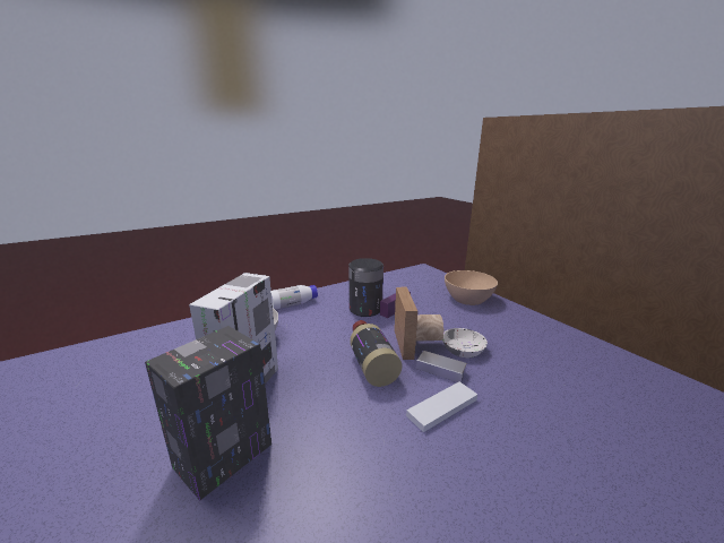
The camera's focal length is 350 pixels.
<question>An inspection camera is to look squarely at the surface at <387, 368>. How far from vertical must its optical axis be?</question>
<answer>90 degrees</answer>
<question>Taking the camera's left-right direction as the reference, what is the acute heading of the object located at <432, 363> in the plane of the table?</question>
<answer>29 degrees</answer>
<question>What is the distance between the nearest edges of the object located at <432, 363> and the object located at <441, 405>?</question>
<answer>1.0 centimetres</answer>
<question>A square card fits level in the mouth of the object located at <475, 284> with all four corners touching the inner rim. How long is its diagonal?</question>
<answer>11.6 centimetres</answer>
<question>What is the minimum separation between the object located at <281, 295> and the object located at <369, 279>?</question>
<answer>7.9 centimetres</answer>
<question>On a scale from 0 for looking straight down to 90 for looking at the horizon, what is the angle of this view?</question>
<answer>69 degrees</answer>
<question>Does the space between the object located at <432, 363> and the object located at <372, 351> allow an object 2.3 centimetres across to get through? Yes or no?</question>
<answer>yes</answer>
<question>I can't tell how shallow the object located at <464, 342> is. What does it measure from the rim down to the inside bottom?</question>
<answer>1.6 centimetres</answer>
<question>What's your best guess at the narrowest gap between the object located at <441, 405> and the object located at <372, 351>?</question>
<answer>5.9 centimetres</answer>
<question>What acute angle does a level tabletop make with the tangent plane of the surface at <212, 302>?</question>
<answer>2 degrees</answer>
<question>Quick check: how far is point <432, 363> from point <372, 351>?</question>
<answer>10.7 centimetres</answer>
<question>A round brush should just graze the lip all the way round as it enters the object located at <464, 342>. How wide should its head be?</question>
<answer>7.3 centimetres</answer>
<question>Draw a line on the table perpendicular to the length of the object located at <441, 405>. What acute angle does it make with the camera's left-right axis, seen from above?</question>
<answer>55 degrees</answer>
